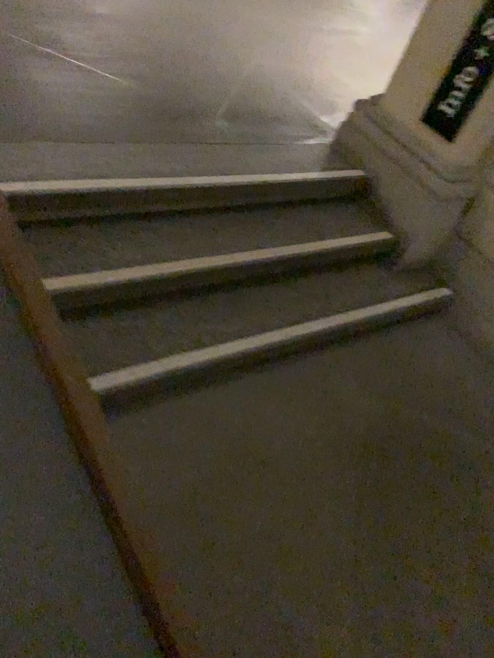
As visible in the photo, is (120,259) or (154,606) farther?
(120,259)

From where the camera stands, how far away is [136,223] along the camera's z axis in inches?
82.4

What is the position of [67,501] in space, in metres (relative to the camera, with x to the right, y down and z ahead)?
(-0.39, 0.39, 1.20)

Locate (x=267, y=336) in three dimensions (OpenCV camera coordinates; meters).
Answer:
(0.08, 0.06, 2.07)

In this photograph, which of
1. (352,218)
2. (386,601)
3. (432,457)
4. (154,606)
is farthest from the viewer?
(352,218)

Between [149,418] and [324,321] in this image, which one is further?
[324,321]

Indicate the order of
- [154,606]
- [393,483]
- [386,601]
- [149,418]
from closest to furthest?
[154,606], [386,601], [149,418], [393,483]

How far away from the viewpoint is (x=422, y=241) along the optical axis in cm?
266

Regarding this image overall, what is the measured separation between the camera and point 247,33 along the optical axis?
3920mm

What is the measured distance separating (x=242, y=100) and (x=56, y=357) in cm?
216

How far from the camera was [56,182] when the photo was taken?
1.86 m

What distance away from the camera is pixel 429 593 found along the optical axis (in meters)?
1.68

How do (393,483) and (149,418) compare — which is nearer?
(149,418)

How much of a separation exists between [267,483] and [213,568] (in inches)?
13.5

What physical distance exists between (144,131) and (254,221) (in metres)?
0.62

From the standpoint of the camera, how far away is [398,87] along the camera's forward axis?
2.66 m

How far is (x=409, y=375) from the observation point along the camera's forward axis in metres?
2.40

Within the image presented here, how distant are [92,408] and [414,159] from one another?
2.01 m

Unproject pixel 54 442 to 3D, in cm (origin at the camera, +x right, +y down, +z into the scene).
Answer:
(-45, 28, 127)

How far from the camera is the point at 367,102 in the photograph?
2.81 m

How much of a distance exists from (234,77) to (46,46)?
1.08 m

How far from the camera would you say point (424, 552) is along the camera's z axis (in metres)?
1.77

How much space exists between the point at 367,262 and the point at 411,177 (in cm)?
45
